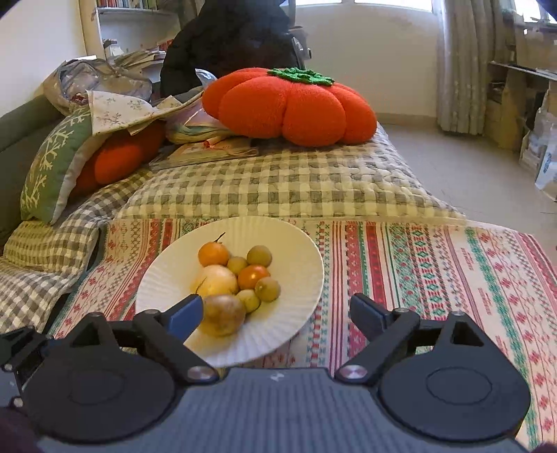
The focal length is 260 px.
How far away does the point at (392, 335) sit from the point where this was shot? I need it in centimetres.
Approx. 7cm
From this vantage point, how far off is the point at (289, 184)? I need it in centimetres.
Approx. 38cm
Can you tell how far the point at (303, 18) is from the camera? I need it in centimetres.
Approx. 150cm
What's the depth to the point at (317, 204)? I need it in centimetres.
Approx. 36cm
